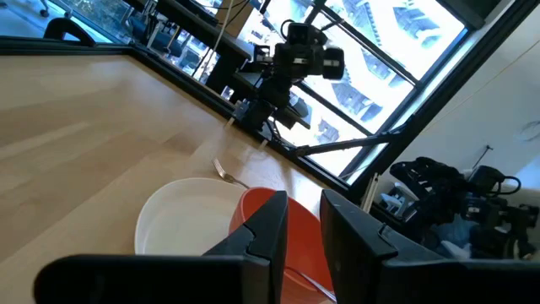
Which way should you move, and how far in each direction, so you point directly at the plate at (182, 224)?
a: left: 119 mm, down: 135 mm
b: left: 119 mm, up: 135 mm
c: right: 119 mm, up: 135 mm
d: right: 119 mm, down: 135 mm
a
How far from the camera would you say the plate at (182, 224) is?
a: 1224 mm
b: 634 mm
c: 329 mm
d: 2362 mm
c
